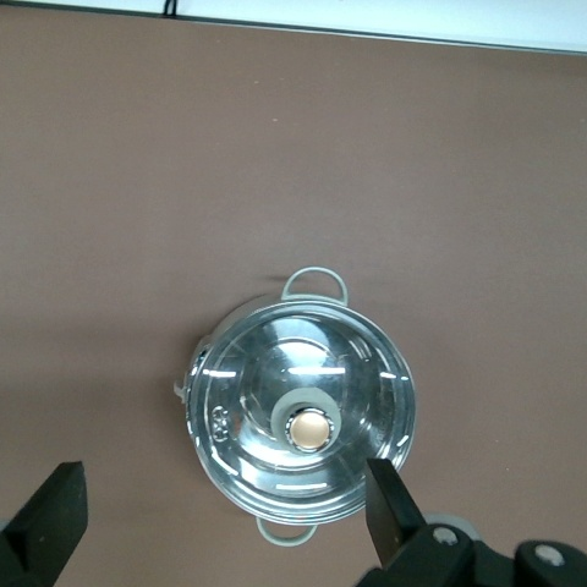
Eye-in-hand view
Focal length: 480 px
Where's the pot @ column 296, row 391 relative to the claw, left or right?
Right

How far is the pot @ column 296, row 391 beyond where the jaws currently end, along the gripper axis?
About 30 cm

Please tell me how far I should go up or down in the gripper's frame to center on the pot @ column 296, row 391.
7 cm down

